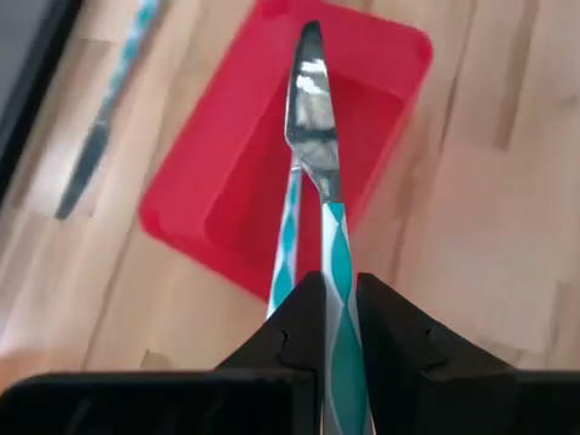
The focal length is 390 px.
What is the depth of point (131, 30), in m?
0.352
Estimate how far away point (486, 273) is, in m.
0.257
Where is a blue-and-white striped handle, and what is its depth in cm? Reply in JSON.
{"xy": [125, 59], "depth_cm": 34.8}
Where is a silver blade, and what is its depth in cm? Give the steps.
Location: (309, 121)
Edge pixels: (285, 117), (332, 110)
Size in pixels = sqrt((332 - 285)^2 + (117 - 110)^2) = 48 px
Physical size: about 1.7 cm
Distance = focal length * physical size / size in pixels = 390 * 1.7 / 48 = 13.8 cm
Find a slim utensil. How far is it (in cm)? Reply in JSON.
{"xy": [98, 138], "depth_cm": 34.2}
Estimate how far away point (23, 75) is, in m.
0.356
